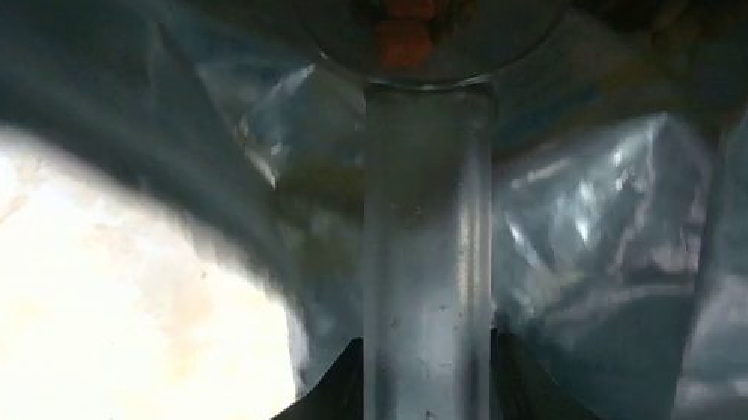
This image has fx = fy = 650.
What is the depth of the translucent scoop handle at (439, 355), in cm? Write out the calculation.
Real span ≈ 2.3 cm
Edges: (365, 355), (488, 356)
Span in pixels = √((488 - 365)² + (356 - 355)²) = 123 px
Depth = focal length · real span / span in pixels = 650 · 2.3 / 123 = 12.2 cm
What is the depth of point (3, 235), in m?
0.239
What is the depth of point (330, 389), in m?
0.111
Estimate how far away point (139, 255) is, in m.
0.258
